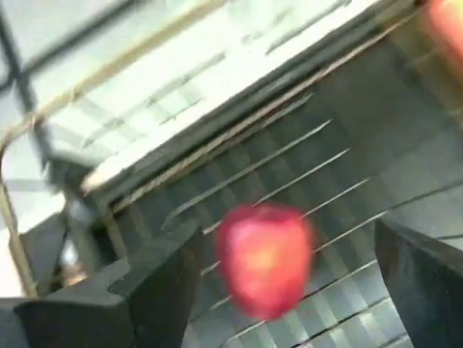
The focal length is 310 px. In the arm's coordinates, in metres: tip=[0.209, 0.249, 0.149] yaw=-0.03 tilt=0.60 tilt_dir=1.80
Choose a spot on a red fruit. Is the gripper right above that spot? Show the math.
Red fruit: pixel (264, 232)
Going straight down, the gripper lands at: (304, 240)
Error right in the picture ~ -0.024 m
Error up in the picture ~ 0.004 m
Picture right, in the arm's axes = (cos(yaw), sin(yaw)) = (cos(-0.03), sin(-0.03)) = (1.000, -0.030)
Picture up, in the arm's axes = (-sin(yaw), cos(yaw)) = (0.030, 1.000)
Move = error right * picture right + error up * picture up = -0.024 * (1.000, -0.030) + 0.004 * (0.030, 1.000) = (-0.024, 0.005) m
Goal = tip + move = (0.209, 0.249) + (-0.024, 0.005) = (0.185, 0.254) m
Distance to move = sqrt((-0.024)**2 + 0.005**2) = 0.025 m
Lined up (within 0.02 m)? 0.025 >= 0.02, so no
